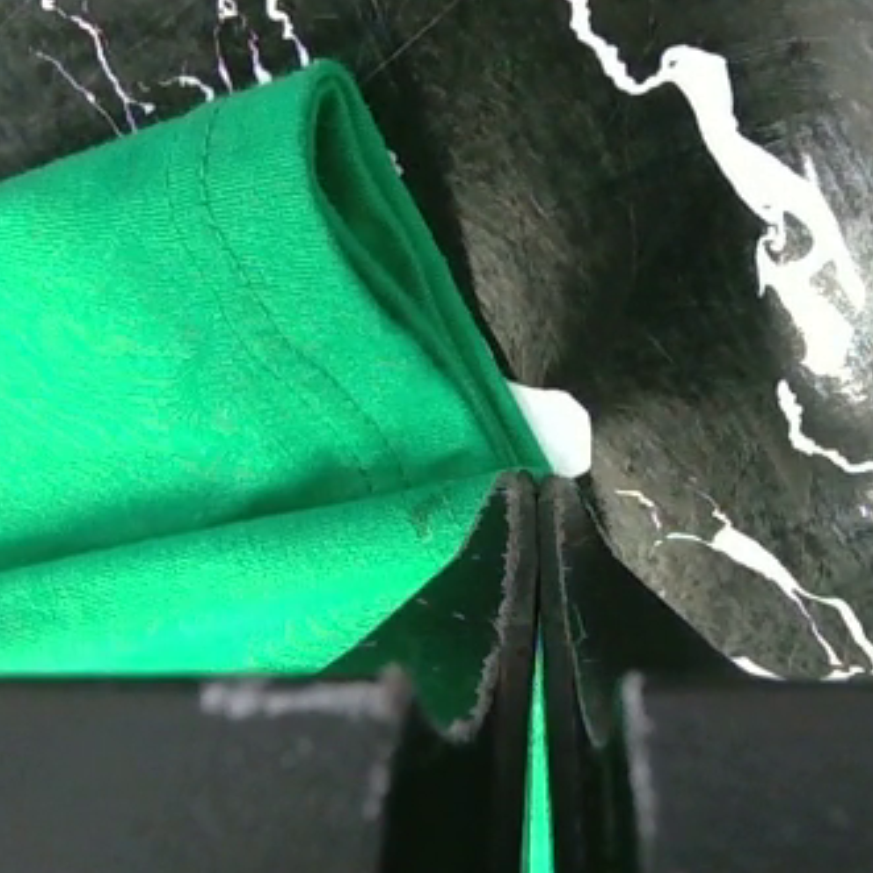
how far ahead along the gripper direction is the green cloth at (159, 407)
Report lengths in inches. 0.6
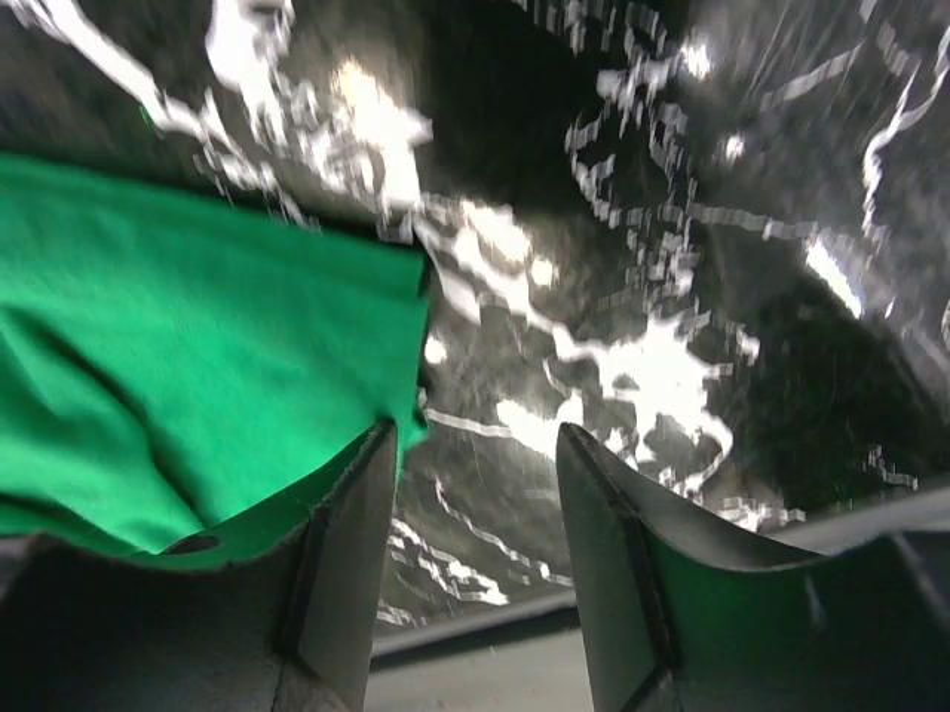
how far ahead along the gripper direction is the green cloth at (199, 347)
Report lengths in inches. 0.9
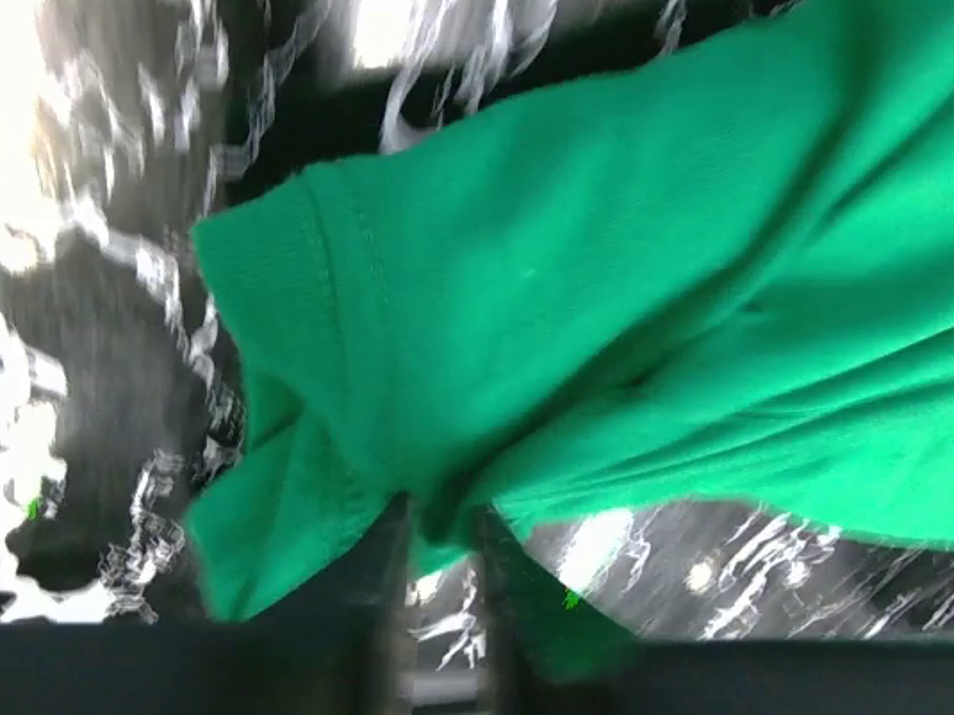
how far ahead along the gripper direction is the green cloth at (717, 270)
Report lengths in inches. 0.9
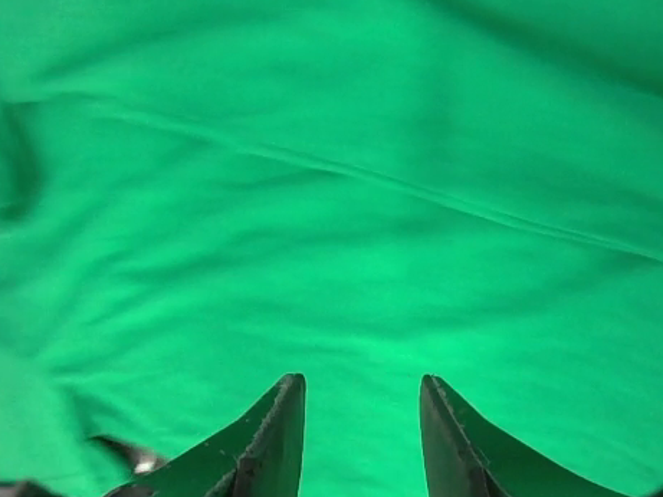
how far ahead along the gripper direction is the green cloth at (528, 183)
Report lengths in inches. 3.3
